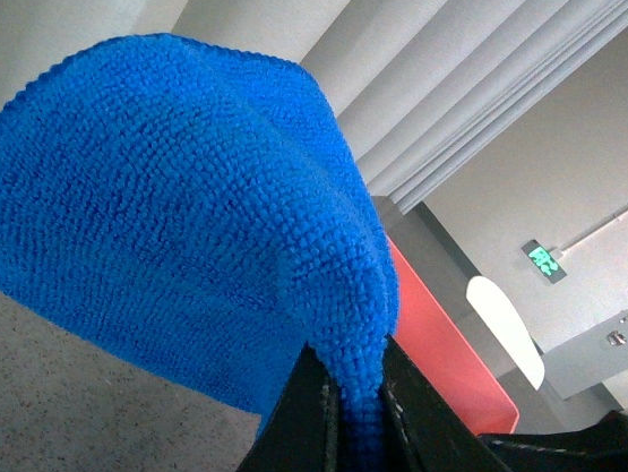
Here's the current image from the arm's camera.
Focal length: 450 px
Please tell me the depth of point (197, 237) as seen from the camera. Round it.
4in
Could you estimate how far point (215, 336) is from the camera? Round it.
5in
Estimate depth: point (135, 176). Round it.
4in
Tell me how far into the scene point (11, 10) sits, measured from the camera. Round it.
13in
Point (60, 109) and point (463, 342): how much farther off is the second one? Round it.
21in
